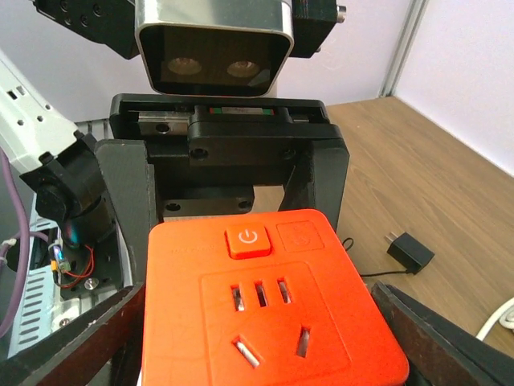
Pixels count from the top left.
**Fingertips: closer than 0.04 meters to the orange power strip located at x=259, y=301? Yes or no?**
yes

